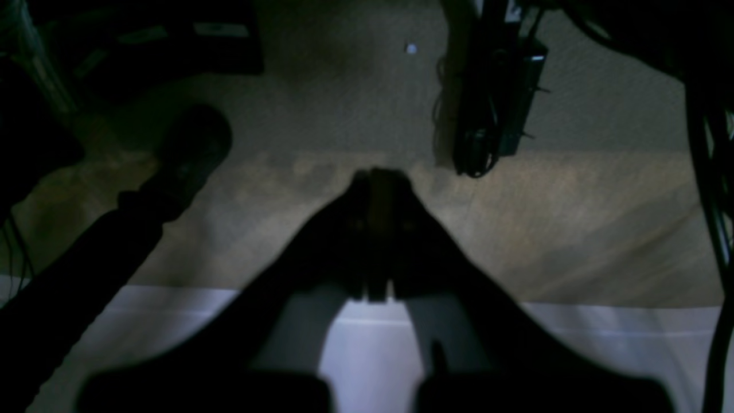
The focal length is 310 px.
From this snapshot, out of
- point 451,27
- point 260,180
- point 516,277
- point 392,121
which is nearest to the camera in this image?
point 451,27

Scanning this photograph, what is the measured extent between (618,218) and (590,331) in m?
0.341

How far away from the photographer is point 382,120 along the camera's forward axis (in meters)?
0.385

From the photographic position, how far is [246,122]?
1.317 ft

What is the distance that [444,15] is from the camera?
300mm

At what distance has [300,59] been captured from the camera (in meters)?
0.341

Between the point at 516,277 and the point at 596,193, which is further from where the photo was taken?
the point at 516,277

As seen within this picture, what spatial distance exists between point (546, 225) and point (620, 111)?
0.197m

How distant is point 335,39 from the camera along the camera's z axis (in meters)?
0.324

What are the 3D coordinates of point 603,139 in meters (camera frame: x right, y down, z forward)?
(0.291, -0.089, 0.391)

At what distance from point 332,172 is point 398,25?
0.687ft

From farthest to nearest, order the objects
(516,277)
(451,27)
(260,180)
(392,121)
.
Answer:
(516,277), (260,180), (392,121), (451,27)

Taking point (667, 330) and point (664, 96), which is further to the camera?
point (667, 330)

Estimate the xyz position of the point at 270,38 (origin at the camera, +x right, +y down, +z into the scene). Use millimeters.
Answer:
(-108, -180, 326)

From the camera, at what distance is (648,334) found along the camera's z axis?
66.1cm

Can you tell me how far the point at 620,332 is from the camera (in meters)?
0.671

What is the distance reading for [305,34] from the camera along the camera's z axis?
32.2cm

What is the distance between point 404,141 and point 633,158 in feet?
0.992

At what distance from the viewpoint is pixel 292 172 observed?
45.4 centimetres

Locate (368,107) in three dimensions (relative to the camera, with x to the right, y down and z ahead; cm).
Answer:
(-0.6, -12.3, 37.6)

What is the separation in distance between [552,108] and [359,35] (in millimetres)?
241

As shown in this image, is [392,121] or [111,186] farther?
[111,186]

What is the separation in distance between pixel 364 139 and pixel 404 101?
7.2cm
